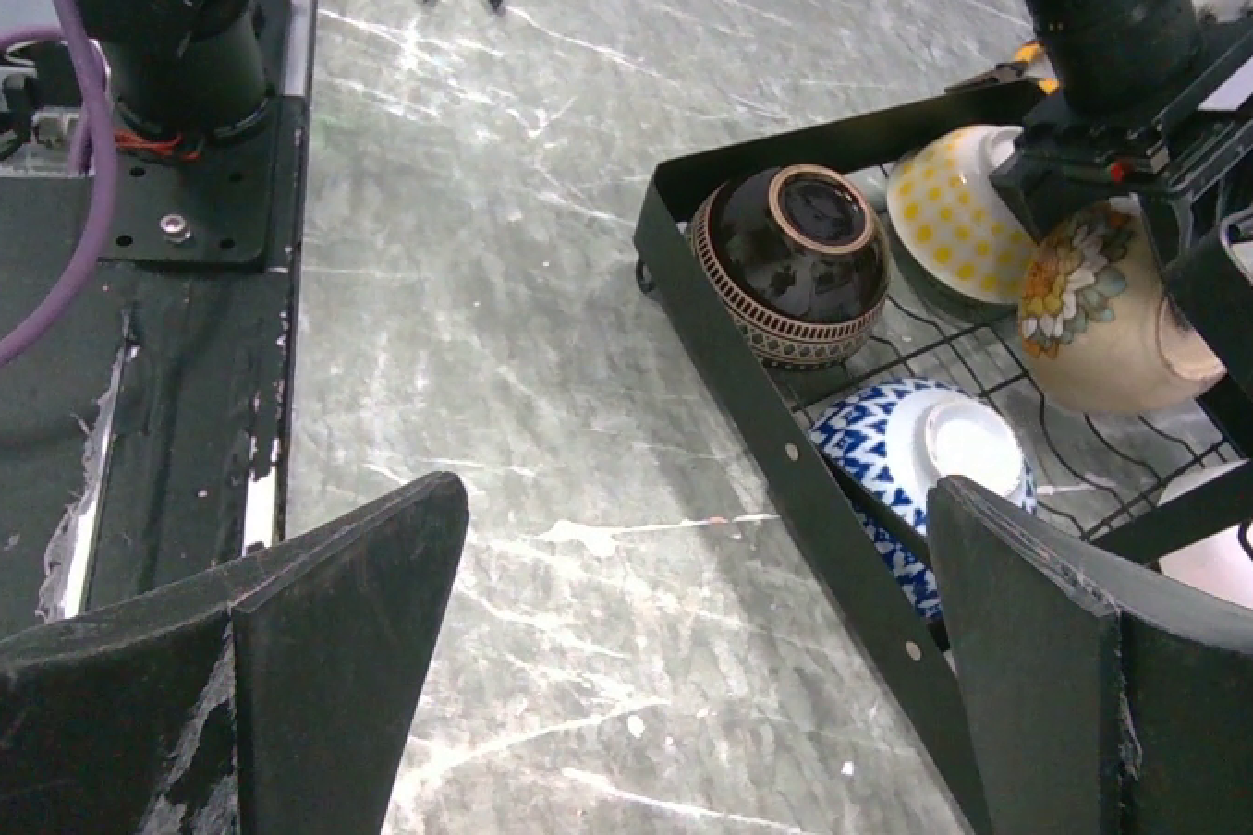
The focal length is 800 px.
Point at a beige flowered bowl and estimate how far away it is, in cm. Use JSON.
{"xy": [1117, 357], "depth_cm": 38.0}
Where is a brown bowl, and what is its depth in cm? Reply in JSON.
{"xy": [784, 228], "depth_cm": 36.9}
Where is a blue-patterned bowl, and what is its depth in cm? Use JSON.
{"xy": [910, 433], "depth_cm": 35.0}
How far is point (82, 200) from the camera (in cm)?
36.1
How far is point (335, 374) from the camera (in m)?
0.36
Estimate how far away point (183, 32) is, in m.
0.32
